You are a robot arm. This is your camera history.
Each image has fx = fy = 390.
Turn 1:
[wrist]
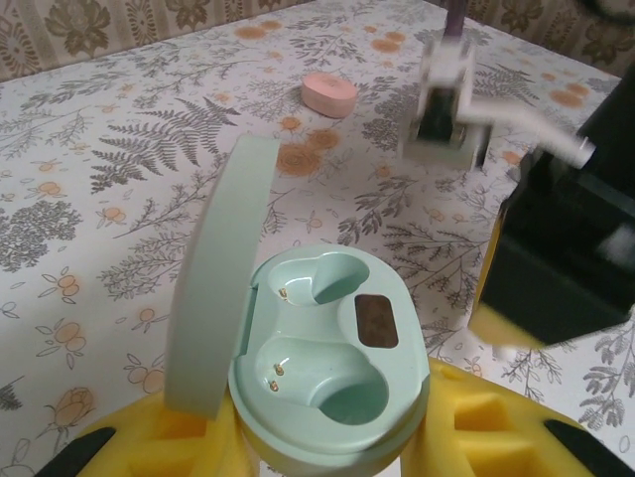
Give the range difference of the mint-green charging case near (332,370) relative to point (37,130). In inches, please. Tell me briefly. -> Around -10.1 in, I think.
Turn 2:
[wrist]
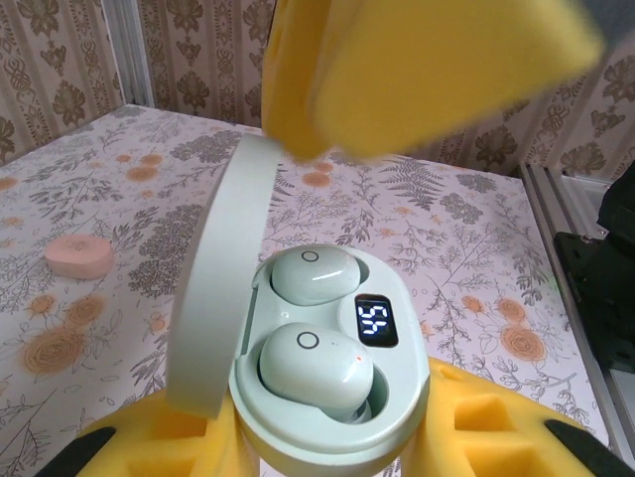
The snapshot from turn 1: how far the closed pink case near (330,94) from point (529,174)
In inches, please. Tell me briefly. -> Roughly 9.8 in in a straight line.
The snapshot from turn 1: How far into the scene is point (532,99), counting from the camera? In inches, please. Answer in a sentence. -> That's 18.4 in.
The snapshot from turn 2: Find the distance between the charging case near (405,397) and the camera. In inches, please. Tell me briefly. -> Somewhere near 2.7 in.
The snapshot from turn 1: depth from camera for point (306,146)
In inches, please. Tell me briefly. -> 14.1 in.
